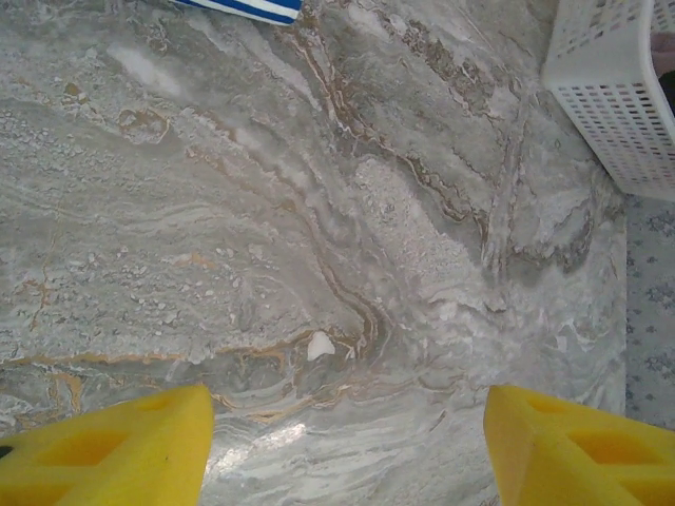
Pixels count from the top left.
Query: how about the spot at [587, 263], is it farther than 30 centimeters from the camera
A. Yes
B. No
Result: A
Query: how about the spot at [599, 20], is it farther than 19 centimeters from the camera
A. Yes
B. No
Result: A
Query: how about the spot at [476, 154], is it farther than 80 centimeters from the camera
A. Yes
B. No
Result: B
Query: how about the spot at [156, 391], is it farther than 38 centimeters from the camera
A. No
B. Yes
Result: A
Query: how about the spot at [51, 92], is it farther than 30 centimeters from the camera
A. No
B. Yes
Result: A
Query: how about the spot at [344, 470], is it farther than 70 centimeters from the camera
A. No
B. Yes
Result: A
